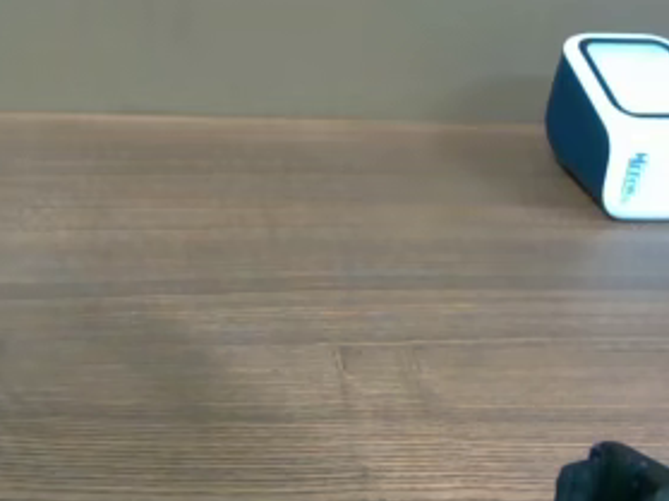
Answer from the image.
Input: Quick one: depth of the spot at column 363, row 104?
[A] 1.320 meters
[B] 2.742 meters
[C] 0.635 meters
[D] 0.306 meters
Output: [C]
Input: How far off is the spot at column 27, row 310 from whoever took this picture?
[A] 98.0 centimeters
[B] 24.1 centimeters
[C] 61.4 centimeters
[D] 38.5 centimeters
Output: [D]
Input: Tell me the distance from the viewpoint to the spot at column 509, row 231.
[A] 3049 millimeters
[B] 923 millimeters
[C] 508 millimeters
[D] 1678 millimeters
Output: [C]
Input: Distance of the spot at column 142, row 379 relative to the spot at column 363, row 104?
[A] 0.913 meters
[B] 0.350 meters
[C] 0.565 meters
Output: [B]
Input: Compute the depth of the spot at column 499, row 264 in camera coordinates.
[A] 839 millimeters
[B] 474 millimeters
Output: [B]
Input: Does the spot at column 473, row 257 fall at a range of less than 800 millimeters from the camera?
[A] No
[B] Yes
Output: [B]
